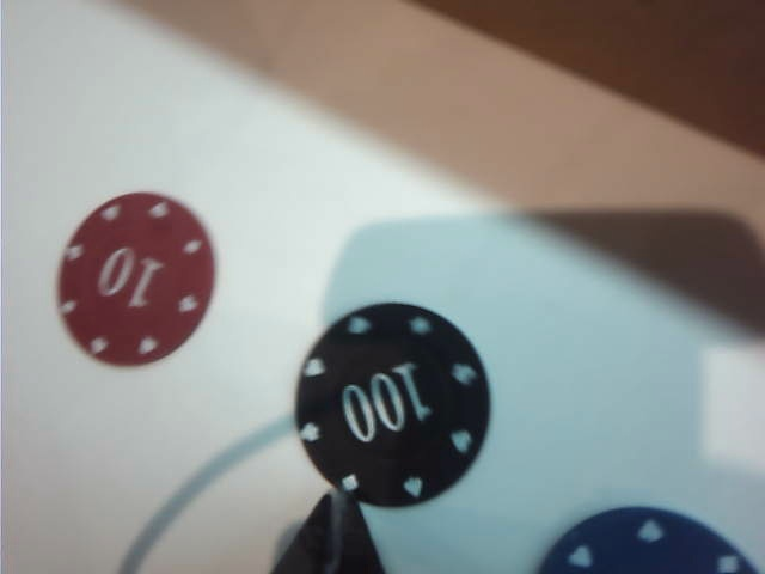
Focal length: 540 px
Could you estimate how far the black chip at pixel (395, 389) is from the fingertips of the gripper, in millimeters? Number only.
22
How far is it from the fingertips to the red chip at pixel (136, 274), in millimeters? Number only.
67
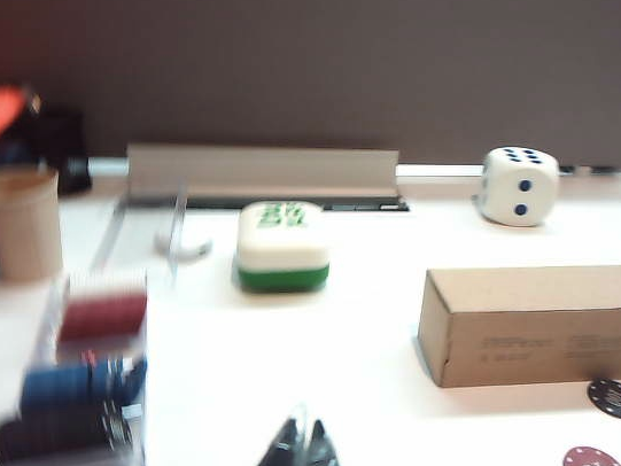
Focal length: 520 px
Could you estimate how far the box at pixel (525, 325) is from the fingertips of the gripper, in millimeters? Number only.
313
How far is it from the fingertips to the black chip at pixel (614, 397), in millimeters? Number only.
370
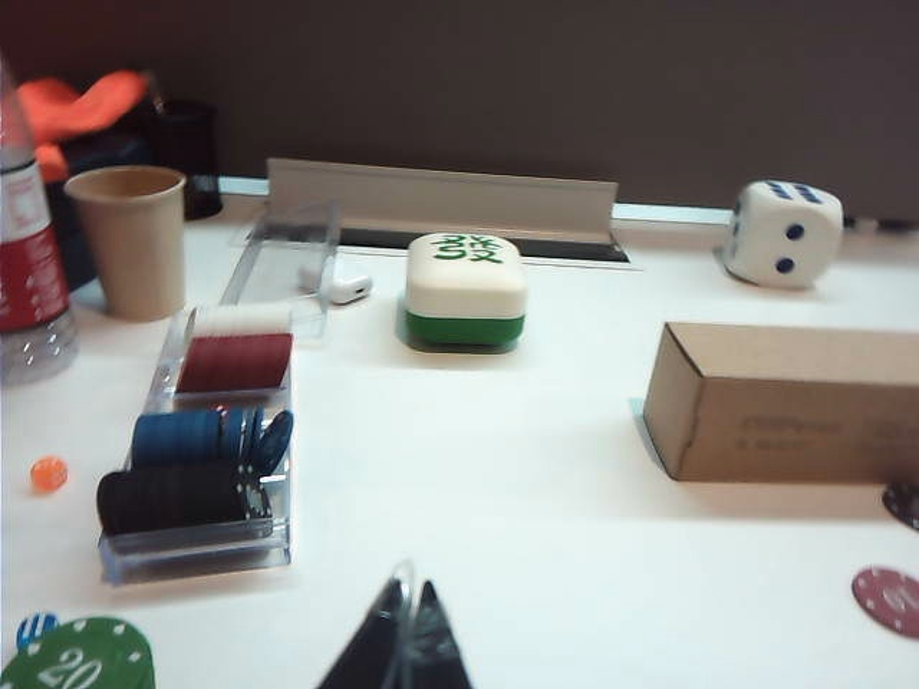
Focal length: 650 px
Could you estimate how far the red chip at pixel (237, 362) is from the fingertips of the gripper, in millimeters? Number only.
305
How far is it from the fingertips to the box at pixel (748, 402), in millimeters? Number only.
285
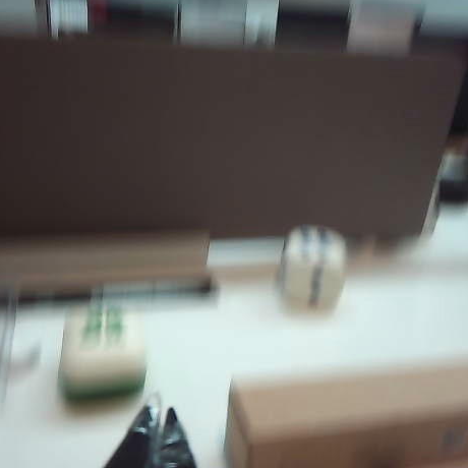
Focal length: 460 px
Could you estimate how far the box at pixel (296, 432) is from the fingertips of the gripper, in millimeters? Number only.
316
